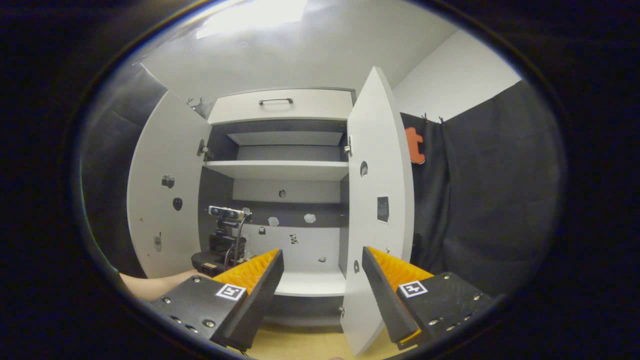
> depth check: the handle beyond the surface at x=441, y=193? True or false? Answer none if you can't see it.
False.
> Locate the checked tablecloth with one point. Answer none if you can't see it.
none
